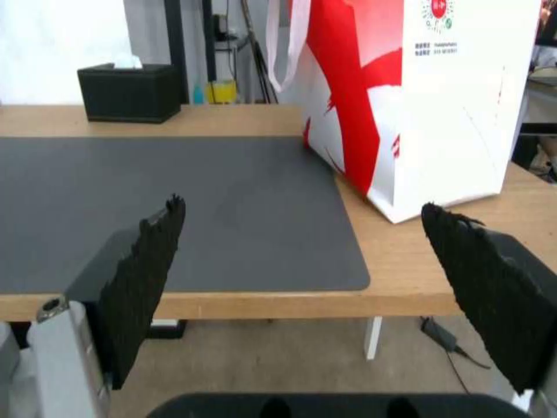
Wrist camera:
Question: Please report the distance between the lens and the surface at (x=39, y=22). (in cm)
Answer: 77.9

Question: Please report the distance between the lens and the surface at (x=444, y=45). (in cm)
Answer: 32.8

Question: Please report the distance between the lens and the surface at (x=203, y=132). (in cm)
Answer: 67.0

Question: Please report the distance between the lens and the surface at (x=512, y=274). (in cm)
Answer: 8.1

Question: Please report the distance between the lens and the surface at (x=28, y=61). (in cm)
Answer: 81.5

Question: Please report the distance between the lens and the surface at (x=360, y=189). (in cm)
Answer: 40.8

